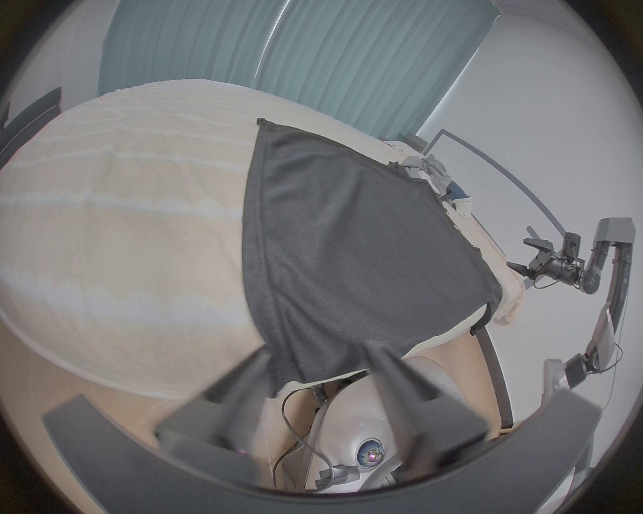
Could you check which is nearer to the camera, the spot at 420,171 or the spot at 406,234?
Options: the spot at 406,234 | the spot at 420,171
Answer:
the spot at 406,234
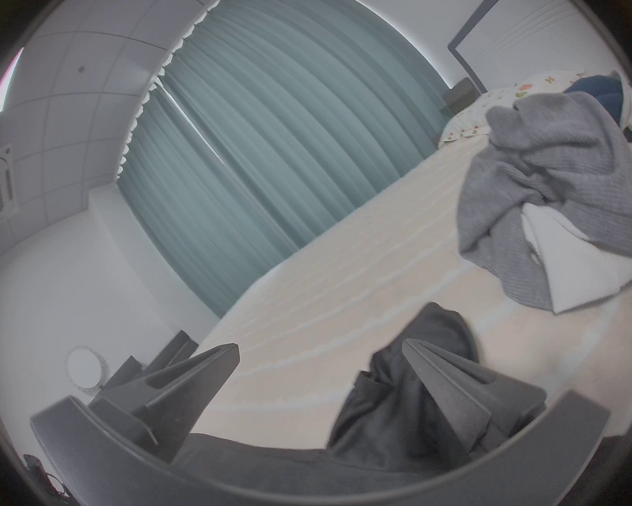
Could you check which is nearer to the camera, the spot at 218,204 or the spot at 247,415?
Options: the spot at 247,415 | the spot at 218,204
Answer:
the spot at 247,415
